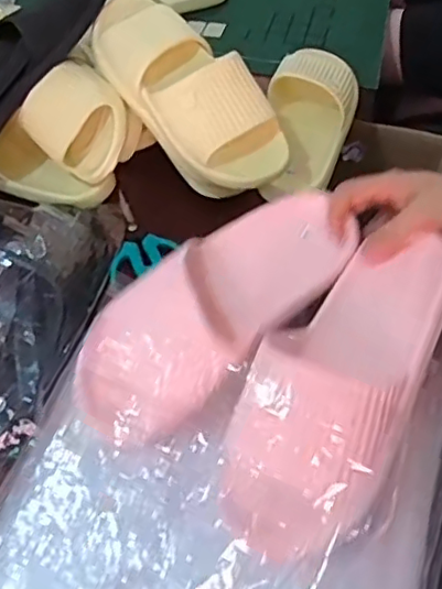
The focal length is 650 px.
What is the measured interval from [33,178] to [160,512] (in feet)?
1.351

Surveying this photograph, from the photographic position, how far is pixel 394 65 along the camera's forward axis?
3.095ft

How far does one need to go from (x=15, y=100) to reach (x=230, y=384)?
44.2cm

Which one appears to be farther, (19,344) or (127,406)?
(19,344)

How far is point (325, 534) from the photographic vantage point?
46.9 cm

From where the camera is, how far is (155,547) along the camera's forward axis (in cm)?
51.1

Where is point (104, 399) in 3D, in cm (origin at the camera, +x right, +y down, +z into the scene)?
(-9.0, 7.7, 53.3)

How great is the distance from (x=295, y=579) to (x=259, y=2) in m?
0.825

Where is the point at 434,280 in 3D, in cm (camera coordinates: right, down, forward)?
(15.9, -1.2, 48.4)

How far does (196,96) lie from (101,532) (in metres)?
0.397

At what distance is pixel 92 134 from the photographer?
720mm

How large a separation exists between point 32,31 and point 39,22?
0.043ft

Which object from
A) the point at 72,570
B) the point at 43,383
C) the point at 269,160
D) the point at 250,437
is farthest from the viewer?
the point at 269,160

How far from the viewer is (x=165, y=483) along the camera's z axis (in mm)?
514

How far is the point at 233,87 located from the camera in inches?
25.48

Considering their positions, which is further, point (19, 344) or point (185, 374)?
point (19, 344)

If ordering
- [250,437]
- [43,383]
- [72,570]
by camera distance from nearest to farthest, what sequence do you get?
[250,437], [72,570], [43,383]

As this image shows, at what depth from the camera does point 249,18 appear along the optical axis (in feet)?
3.125

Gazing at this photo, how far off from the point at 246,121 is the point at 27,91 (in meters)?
0.264

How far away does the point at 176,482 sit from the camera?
1.680 ft

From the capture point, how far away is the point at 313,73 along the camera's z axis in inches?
29.89

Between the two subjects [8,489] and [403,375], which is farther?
[8,489]

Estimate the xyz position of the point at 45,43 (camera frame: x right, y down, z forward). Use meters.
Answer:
(-0.202, -0.287, 0.709)
